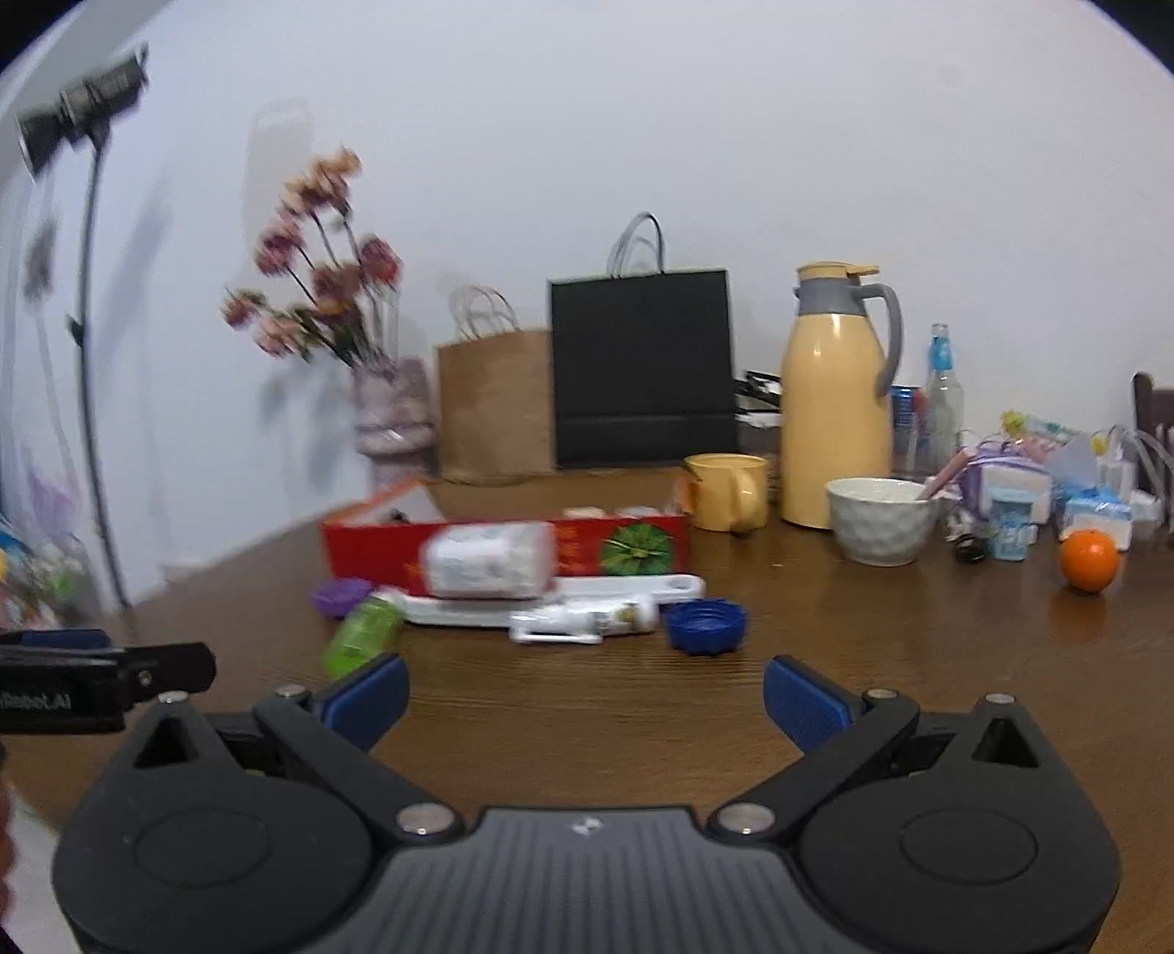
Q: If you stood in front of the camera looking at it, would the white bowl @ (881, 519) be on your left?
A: yes
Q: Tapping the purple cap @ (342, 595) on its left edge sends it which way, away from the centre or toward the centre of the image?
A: toward the centre
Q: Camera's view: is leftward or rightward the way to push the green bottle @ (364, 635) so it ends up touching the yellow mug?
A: rightward
